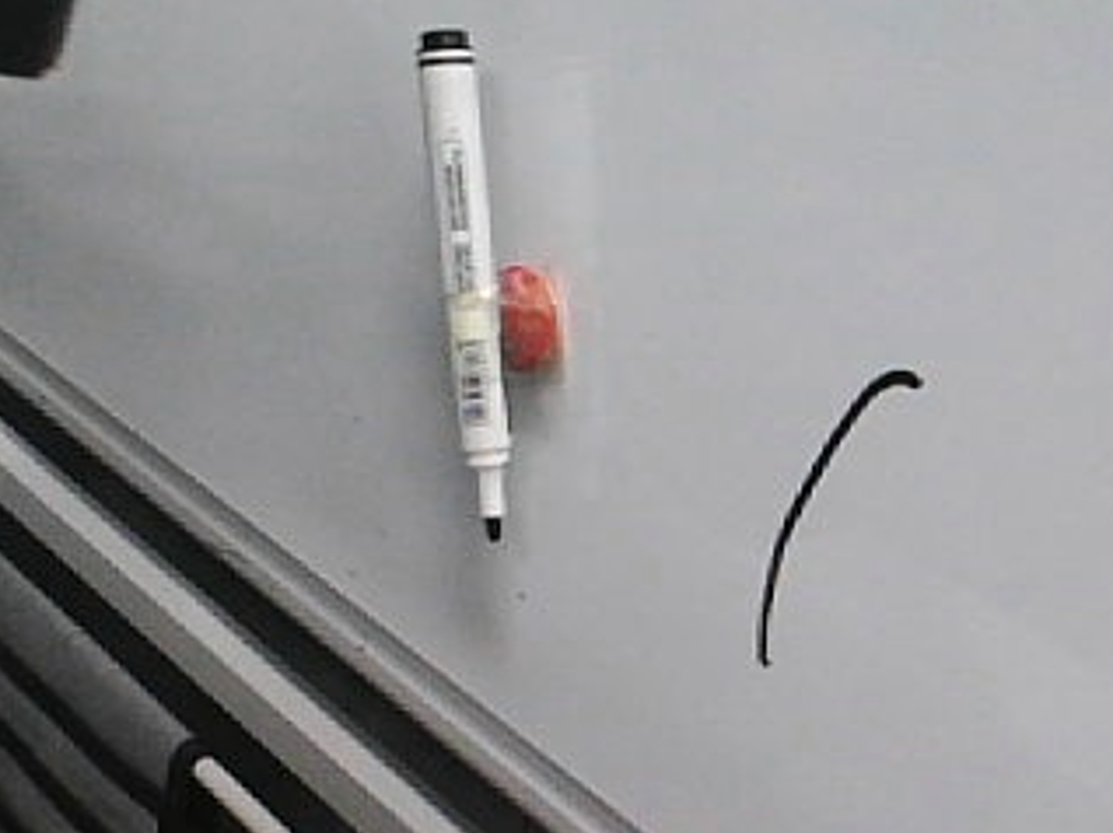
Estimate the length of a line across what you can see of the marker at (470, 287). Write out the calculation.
Real size ≈ 13.2 cm
Edge pixels: (443, 34), (497, 539)
Size in the image = √((497 - 443)² + (539 - 34)²) = 508 px
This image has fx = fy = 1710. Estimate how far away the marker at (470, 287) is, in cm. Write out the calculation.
Depth = focal length × real size / size in the image = 1710 × 13.2 / 508 = 44.4 cm
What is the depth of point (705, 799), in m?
0.45
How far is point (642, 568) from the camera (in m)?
0.45
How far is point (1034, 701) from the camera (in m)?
0.37
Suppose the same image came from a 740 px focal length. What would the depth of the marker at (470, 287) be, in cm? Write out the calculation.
Depth = focal length × real size / size in the image = 740 × 13.2 / 508 = 19.2 cm
